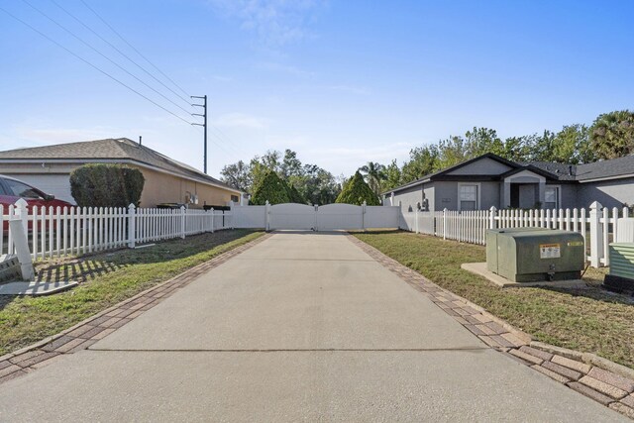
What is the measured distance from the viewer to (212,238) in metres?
14.5

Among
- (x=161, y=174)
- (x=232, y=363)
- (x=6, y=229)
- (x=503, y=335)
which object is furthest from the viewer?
(x=161, y=174)

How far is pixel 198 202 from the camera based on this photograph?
76.3ft

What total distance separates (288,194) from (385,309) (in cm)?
3100

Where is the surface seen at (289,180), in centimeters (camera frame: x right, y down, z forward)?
(-434, -490, 5684)

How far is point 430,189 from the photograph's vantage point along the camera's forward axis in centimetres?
2044

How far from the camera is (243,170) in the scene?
214ft

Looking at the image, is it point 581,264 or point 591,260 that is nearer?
point 581,264

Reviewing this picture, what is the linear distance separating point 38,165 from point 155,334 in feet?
50.3

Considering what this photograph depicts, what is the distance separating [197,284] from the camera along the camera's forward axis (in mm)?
6129

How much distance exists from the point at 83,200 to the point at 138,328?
966 cm

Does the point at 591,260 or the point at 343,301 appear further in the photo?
the point at 591,260

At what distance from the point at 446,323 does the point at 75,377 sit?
12.4 feet

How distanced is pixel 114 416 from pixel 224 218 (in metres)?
18.9

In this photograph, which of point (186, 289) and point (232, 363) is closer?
point (232, 363)

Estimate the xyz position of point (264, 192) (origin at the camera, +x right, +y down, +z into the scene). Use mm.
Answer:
(-4289, -1523, 28859)

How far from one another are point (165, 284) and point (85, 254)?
409 centimetres

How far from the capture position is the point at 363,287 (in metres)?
6.07

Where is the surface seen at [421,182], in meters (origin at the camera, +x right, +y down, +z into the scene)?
(6.23, -1.71, 21.25)

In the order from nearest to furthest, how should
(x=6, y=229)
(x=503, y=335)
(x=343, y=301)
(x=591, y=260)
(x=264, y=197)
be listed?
(x=503, y=335), (x=343, y=301), (x=591, y=260), (x=6, y=229), (x=264, y=197)

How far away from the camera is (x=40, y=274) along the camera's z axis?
21.0 ft

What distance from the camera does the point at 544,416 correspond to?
244 centimetres

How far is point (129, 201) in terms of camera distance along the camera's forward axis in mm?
12555
